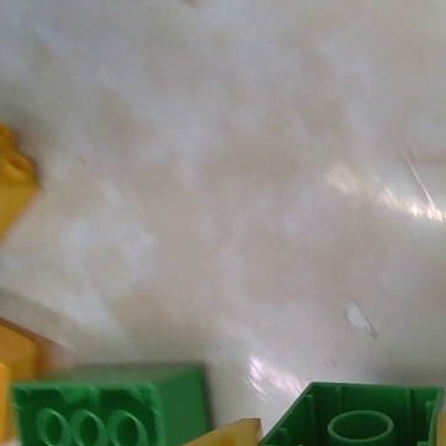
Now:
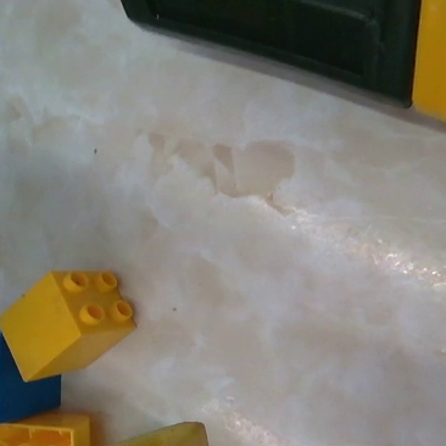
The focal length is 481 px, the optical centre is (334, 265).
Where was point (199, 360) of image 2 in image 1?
[113, 219]
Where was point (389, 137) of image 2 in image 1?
out of view
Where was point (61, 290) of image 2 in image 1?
out of view
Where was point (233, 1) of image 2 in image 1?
out of view
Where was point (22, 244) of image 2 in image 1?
out of view
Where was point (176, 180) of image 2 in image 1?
out of view
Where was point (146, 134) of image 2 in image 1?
out of view
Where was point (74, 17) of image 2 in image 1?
out of view
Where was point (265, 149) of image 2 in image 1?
out of view
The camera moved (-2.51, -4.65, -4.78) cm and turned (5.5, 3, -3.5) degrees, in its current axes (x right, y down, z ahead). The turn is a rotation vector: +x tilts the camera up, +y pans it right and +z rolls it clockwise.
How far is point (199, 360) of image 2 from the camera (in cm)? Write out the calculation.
In image 1: (113, 219)
Lens distortion: small
Without the rotation = (113, 219) rotated by (-5.5, -3, 3.5) degrees = (85, 250)
Shift in x = 85 - 199 = -114 px
Pixels from centre = 85 - 334 = -249 px
Depth = (focal length * move right - pixels from centre * move ahead) / shift = (481 * (-2.51) - (-249) * (-4.78)) / (-114) = (-1207.31 - 1190.22) / (-114) = -2397.53 / (-114) = 21.0 cm
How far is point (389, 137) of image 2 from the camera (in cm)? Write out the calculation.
In image 1: out of view, so can't triangulate
Depth ~ 18.2 cm
